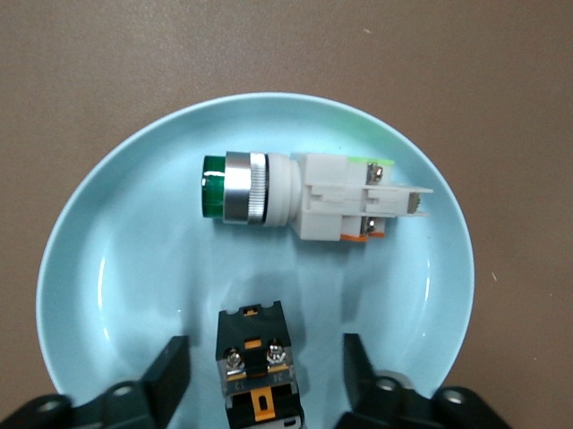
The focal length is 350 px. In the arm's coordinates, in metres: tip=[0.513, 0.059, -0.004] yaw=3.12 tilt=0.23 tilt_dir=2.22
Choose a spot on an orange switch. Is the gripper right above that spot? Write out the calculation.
Orange switch: at (258, 366)
Where the gripper would land: (267, 349)
Offset right in the image ≈ -0.005 m
Offset up in the image ≈ 0.014 m, ignoring height (the point only appears below the landing spot because of the viewpoint)
Image right, in the arm's axes = (cos(yaw), sin(yaw)) = (cos(3.12), sin(3.12)) = (-1.000, 0.022)
Image up, in the arm's axes = (-sin(yaw), cos(yaw)) = (-0.022, -1.000)
Move = offset right · image right + offset up · image up = -0.005 · (-1.000, 0.022) + 0.014 · (-0.022, -1.000) = (0.005, -0.014) m
New position = tip + move = (0.513, 0.059) + (0.005, -0.014) = (0.518, 0.045) m
Distance to move = √(0.005² + (-0.014)²) = 0.015 m
Lined up (within 0.02 m)? 0.015 < 0.02, so yes
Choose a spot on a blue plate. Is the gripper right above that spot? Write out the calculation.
Blue plate: at (106, 267)
Where the gripper would land: (267, 349)
Offset right in the image ≈ -0.065 m
Offset up in the image ≈ 0.047 m
Image right, in the arm's axes = (cos(yaw), sin(yaw)) = (cos(3.12), sin(3.12)) = (-1.000, 0.022)
Image up, in the arm's axes = (-sin(yaw), cos(yaw)) = (-0.022, -1.000)
Move = offset right · image right + offset up · image up = -0.065 · (-1.000, 0.022) + 0.047 · (-0.022, -1.000) = (0.064, -0.048) m
New position = tip + move = (0.513, 0.059) + (0.064, -0.048) = (0.577, 0.011) m
Distance to move = √(0.064² + (-0.048)²) = 0.080 m
Lined up (within 0.02 m)? 0.080 ≥ 0.02, so no
